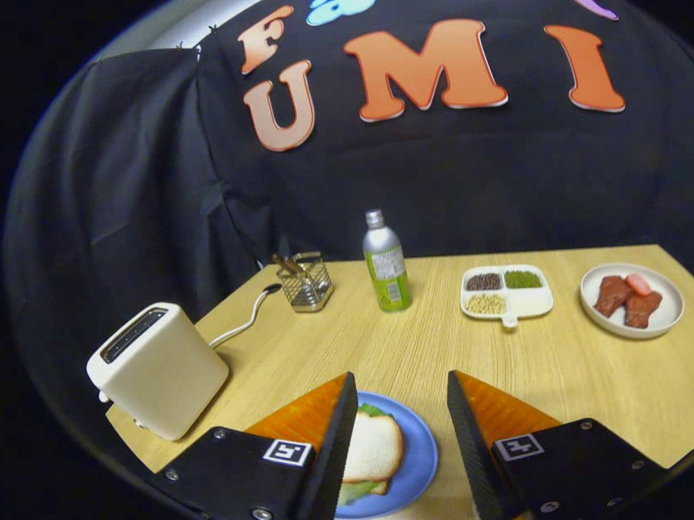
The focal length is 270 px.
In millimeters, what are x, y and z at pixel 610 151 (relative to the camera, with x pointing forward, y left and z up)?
(355, -584, 303)

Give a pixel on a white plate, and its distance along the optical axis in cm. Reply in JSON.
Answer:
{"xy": [632, 300], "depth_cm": 24.8}

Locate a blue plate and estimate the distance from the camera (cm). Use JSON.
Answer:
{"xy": [419, 463], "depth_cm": 19.3}

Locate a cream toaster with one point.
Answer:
(155, 368)

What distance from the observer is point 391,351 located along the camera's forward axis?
0.398m

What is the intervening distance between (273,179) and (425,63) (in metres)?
0.662

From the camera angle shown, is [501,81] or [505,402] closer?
[505,402]

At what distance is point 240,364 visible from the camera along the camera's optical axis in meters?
0.455

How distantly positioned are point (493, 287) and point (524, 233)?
25.4 centimetres

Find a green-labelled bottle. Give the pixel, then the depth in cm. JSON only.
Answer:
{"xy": [386, 263], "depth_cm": 44.7}

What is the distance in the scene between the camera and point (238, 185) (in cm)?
104.5

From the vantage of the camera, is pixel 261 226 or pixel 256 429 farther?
pixel 261 226

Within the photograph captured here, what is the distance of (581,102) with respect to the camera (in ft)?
1.098

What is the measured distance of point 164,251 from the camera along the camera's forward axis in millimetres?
909

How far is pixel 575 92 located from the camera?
329mm

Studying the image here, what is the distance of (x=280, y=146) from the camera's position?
2.732 ft

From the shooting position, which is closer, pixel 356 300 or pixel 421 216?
pixel 356 300

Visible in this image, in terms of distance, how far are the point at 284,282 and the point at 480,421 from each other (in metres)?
0.511

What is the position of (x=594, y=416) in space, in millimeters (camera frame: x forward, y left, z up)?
(159, -264, -208)

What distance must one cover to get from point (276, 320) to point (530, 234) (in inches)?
25.62

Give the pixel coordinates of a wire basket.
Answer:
(305, 281)

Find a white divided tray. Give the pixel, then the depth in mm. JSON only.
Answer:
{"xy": [507, 295], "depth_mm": 410}

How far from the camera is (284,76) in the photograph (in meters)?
0.672
